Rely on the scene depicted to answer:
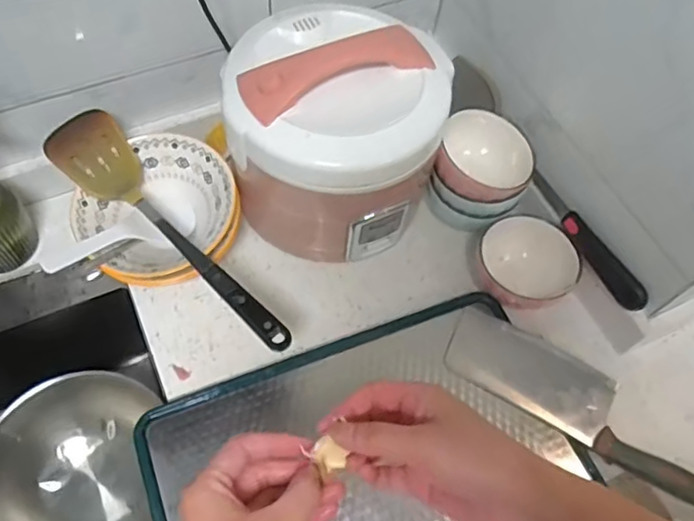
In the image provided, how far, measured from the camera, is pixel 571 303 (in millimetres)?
733

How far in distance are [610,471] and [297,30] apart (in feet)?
1.878

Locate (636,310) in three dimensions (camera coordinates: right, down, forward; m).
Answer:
(0.308, 0.053, 0.651)

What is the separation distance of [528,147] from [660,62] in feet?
0.605

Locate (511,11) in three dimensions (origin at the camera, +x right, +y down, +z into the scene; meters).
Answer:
(0.184, -0.280, 0.682)

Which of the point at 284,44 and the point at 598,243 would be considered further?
the point at 598,243

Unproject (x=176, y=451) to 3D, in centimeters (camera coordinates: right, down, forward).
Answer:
(-17.0, 19.0, 58.7)

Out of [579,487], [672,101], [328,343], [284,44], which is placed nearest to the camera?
[579,487]

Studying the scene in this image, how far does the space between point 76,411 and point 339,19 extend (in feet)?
1.874

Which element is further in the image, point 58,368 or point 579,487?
point 58,368

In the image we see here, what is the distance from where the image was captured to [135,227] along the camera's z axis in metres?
0.637

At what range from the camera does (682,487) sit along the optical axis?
0.606m

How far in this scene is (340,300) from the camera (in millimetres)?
704

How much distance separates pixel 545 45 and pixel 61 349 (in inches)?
29.44

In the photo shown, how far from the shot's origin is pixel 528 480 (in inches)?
13.41

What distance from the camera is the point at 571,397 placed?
656 millimetres

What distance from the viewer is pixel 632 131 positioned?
0.600 meters

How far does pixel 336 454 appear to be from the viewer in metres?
0.381

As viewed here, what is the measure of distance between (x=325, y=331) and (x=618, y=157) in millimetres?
360

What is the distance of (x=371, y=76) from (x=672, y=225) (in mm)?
325

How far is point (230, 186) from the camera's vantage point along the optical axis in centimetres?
65.6

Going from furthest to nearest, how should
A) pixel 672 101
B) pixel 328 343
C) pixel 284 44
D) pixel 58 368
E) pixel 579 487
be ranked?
1. pixel 58 368
2. pixel 328 343
3. pixel 284 44
4. pixel 672 101
5. pixel 579 487

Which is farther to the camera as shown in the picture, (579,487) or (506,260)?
(506,260)
